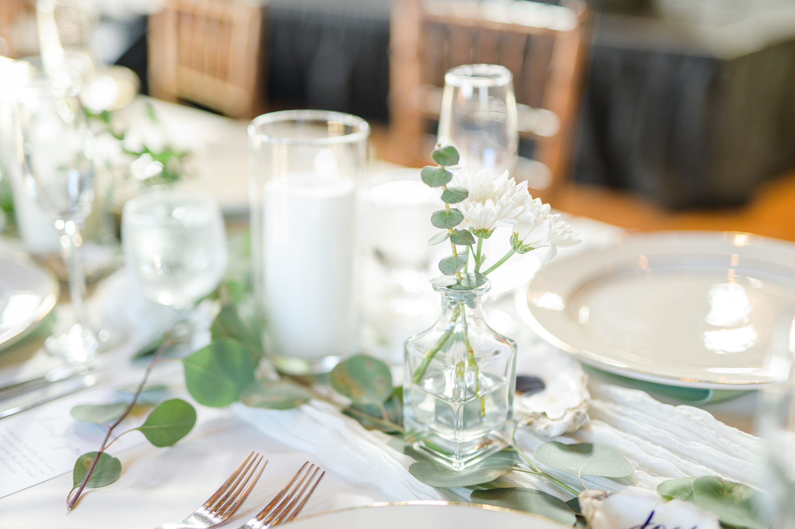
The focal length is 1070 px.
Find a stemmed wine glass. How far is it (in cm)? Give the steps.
Position in the image: (62, 192)
Edges: (45, 78), (83, 359)
Size in the image = sqrt((83 - 45)^2 + (359 - 78)^2) = 284 px
Physical size: about 20.3 cm
Depth = focal length * physical size / size in the image = 1070 * 20.3 / 284 = 76.5 cm
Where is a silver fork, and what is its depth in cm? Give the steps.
Position in the image: (287, 500)
Edges: (238, 528), (324, 471)
Size in the image = sqrt((324 - 238)^2 + (528 - 471)^2) = 103 px
Physical size: about 6.1 cm
Depth = focal length * physical size / size in the image = 1070 * 6.1 / 103 = 63.4 cm
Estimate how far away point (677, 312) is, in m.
0.811
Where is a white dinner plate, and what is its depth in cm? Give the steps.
Position in the image: (424, 518)
Edges: (290, 522), (562, 525)
Size in the image = sqrt((562 - 290)^2 + (525 - 522)^2) = 272 px
Physical size: about 14.6 cm
Depth = focal length * physical size / size in the image = 1070 * 14.6 / 272 = 57.4 cm
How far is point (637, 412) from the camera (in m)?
0.693
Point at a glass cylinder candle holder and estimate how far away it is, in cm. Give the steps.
Position in the image: (308, 235)
Edges: (305, 111), (308, 373)
Size in the image = sqrt((308 - 305)^2 + (373 - 111)^2) = 262 px
Physical size: about 18.9 cm
Depth = focal length * physical size / size in the image = 1070 * 18.9 / 262 = 77.2 cm
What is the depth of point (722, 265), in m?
0.884
